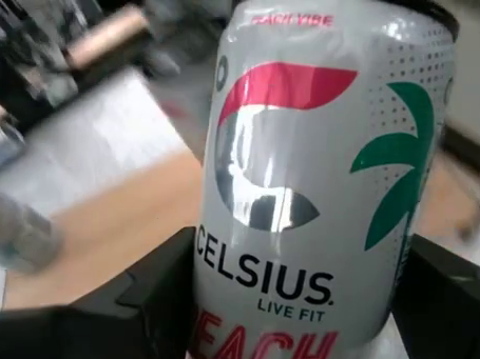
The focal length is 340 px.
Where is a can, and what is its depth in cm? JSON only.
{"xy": [333, 75], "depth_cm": 7.1}
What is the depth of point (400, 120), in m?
0.072
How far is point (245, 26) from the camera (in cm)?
7.6
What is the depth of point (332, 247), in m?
0.077
